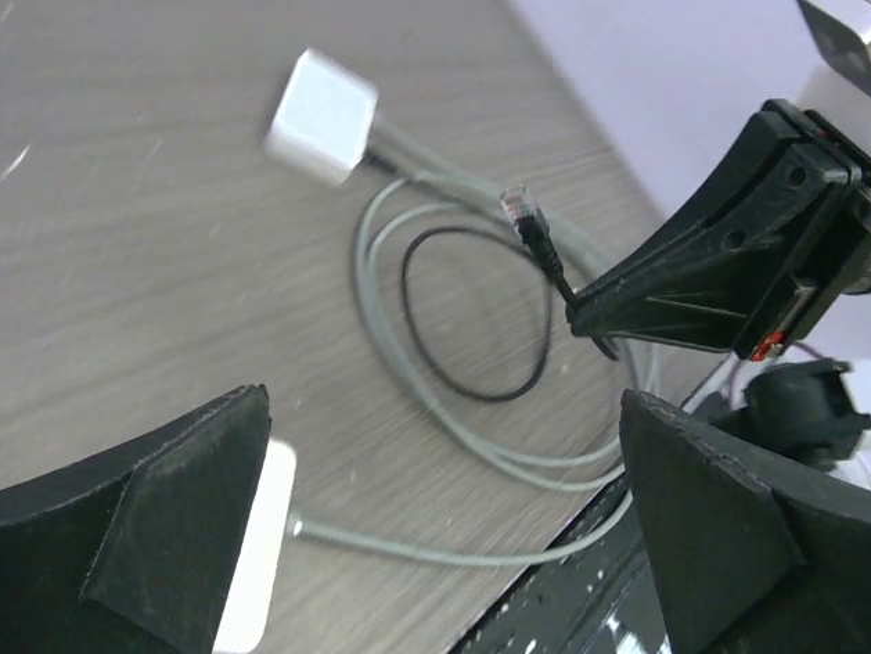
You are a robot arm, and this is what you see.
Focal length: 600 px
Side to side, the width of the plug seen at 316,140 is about seven centimetres.
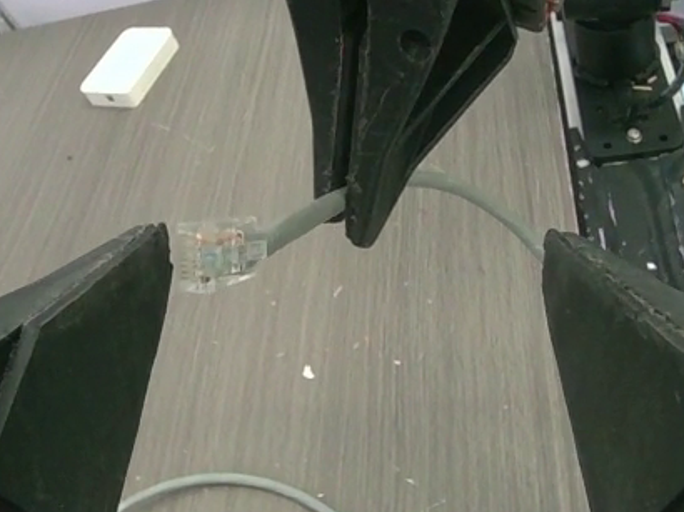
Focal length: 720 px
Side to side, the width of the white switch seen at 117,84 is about eleven centimetres.
